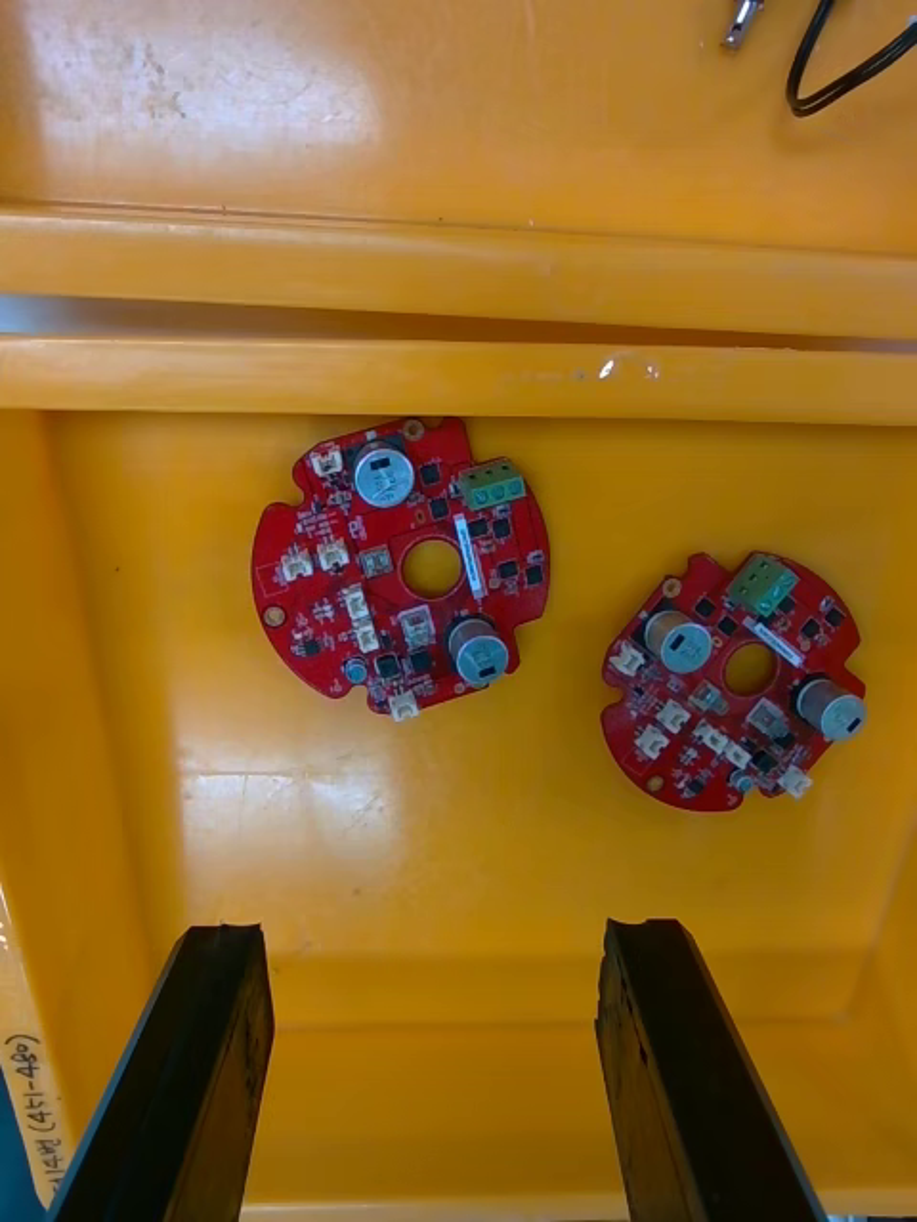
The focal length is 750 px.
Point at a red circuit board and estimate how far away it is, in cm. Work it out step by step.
Location: (310, 617)
Edge pixels: (262, 618), (539, 513)
Apparent size = sqrt((539 - 262)^2 + (618 - 513)^2) = 296 px
Actual size: about 8.9 cm
Distance from the camera = focal length * actual size / apparent size = 750 * 8.9 / 296 = 22.6 cm
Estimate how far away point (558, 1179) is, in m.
0.270
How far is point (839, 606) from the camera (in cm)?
24.5
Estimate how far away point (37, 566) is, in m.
0.213
